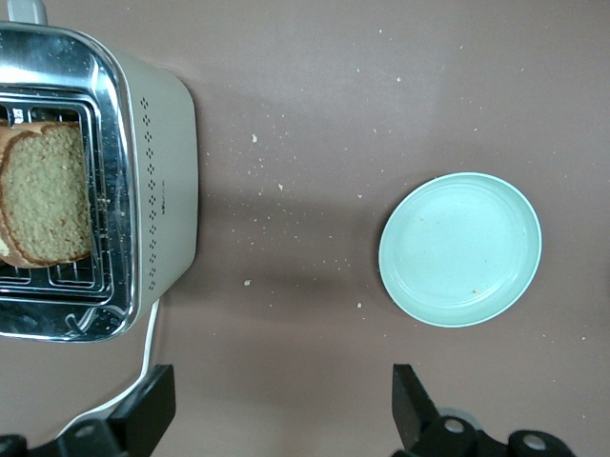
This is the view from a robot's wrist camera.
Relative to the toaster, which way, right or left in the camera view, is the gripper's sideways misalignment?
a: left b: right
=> b: right
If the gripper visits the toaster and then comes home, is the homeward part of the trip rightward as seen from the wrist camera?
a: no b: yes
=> b: yes
